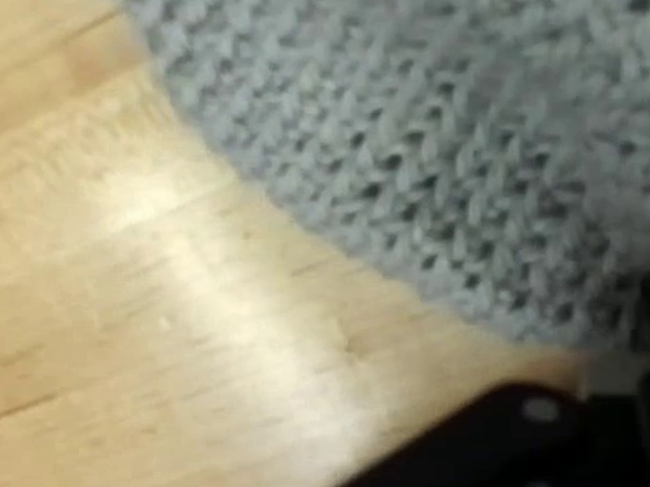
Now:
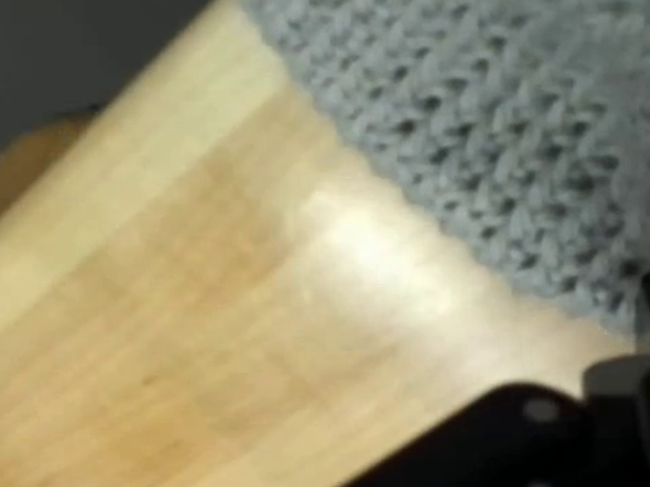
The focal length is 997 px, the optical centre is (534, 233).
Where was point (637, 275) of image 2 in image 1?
moved
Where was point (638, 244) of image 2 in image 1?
moved
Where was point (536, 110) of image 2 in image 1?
moved
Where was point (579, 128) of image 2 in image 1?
moved
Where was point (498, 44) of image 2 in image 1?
moved
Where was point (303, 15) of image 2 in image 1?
moved
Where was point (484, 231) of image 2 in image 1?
moved
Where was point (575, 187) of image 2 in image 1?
moved
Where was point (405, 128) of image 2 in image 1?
moved
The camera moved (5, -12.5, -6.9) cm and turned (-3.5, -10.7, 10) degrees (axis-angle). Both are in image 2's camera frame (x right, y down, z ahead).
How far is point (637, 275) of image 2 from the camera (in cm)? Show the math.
Match in image 1: it moved, so can't triangulate
Estimated depth ~ 16.0 cm
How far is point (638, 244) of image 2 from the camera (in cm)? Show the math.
Match in image 1: it moved, so can't triangulate
Estimated depth ~ 15.6 cm
